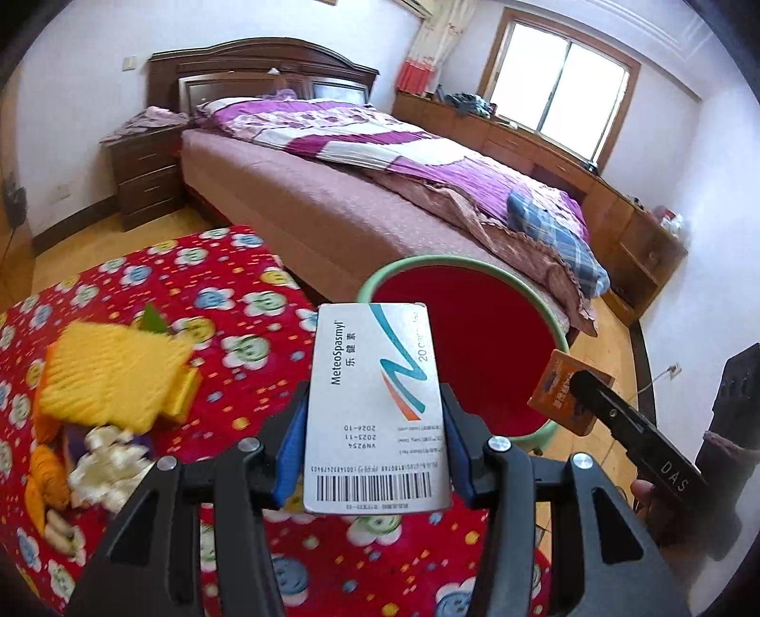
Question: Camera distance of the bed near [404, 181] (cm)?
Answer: around 80.9 cm

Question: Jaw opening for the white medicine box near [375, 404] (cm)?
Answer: around 4.9 cm

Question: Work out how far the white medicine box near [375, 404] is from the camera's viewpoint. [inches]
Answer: around 4.0 in

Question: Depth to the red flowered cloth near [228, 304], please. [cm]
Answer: around 24.9 cm

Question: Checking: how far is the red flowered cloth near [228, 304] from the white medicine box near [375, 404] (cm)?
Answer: around 20.7 cm

